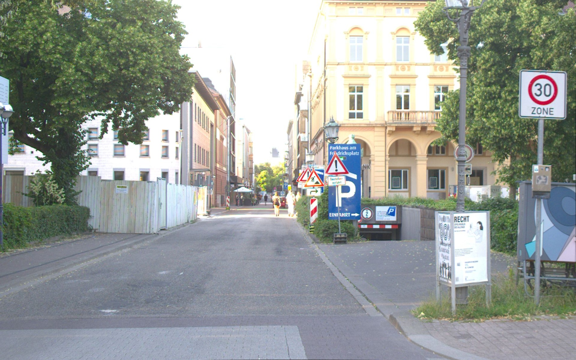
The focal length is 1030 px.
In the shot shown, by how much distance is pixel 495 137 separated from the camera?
150 ft

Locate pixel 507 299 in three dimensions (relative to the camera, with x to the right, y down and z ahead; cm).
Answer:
(283, 157, 1312)

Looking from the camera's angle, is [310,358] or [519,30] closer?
[310,358]

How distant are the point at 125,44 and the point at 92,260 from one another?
37.6 feet

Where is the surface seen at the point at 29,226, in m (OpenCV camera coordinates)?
(-7.06, 1.37, 28.24)

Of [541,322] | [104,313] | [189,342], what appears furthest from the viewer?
[104,313]

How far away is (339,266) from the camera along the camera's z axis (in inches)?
960

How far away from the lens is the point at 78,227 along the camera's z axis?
114 feet

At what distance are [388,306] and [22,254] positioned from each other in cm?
1330

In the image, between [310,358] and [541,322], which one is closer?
[310,358]

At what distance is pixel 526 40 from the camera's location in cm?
4561

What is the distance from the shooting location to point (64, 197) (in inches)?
1480

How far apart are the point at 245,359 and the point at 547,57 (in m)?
37.4

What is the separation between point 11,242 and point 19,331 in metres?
14.2

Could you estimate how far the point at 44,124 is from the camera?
3796 cm

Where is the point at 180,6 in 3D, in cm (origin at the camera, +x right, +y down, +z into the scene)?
(-401, -644, 3915)

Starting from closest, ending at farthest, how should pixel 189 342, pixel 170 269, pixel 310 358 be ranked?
1. pixel 310 358
2. pixel 189 342
3. pixel 170 269

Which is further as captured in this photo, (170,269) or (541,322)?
(170,269)

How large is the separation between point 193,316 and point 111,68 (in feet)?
68.8

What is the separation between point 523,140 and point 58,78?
1993cm

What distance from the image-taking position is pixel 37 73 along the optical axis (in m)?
34.5

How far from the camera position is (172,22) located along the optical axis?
3893cm

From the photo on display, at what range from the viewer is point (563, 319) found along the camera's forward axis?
12.2 m
